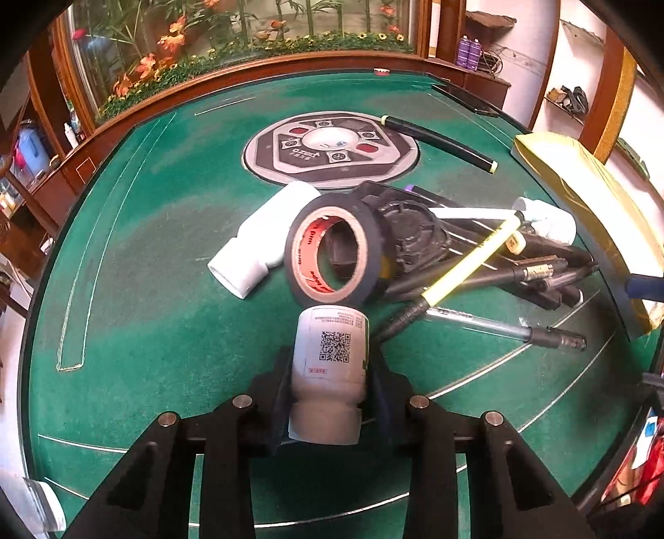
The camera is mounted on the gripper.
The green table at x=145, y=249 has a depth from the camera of eighteen centimetres.
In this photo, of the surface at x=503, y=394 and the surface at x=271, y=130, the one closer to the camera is the surface at x=503, y=394.
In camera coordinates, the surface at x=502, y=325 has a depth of thirteen centimetres.
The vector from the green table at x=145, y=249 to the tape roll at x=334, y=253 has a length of seventeen centimetres.
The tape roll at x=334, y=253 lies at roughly fourteen centimetres from the camera.
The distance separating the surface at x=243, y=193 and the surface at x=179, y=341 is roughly fourteen centimetres.
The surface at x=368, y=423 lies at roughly eleven centimetres from the camera.
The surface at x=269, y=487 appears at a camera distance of nine centimetres.
